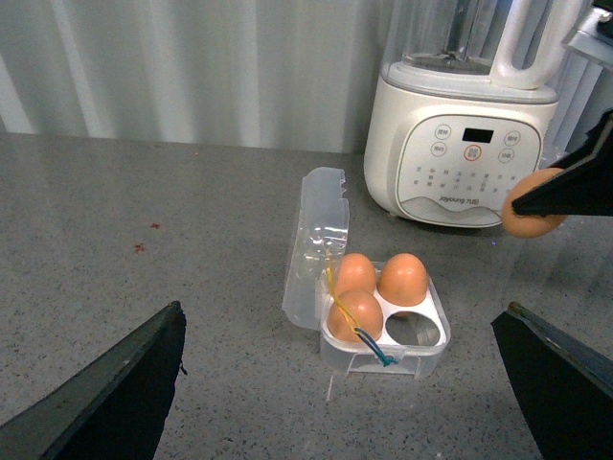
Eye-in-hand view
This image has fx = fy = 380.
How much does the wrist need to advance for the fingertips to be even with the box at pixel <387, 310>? 15.8cm
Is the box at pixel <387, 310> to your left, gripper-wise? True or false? false
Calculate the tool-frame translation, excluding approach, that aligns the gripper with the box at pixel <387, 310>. right by 5.6cm, down by 13.5cm
